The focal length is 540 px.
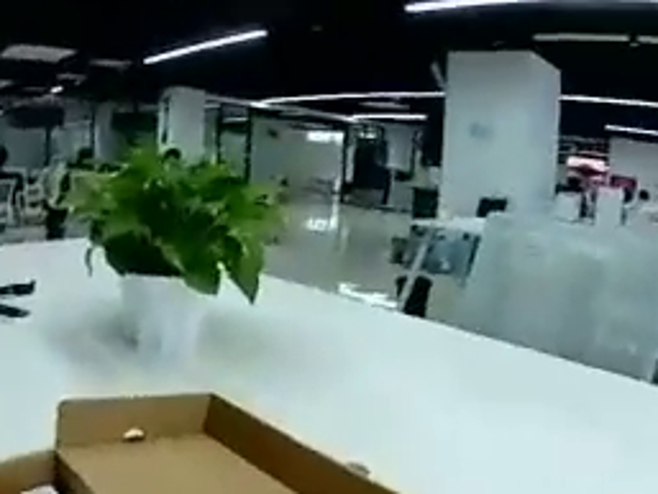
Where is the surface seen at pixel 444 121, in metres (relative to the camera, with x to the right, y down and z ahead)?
(1.164, -1.242, 5.199)

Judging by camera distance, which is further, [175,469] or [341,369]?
[341,369]

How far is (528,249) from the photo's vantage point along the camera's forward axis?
109.4cm

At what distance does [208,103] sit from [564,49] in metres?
3.617

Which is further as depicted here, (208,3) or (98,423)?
(208,3)

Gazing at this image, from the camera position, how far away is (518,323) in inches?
42.32

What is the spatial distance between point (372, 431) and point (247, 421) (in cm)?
24.6

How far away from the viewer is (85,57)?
4.868 metres

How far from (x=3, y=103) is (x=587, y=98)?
19.465 feet

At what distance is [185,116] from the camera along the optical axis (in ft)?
17.144

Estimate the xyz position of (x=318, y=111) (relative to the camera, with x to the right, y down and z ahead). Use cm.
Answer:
(-7.8, -132.3, 516.1)

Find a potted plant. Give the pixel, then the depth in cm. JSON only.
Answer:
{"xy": [172, 236], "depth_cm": 78.5}

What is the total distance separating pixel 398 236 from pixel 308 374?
444.0 cm

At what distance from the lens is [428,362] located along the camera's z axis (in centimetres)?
89.9

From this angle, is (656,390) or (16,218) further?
(16,218)

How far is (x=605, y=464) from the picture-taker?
562 millimetres

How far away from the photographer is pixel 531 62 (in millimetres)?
4986

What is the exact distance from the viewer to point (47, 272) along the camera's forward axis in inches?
51.98

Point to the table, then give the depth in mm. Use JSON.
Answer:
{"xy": [620, 472], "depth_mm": 542}
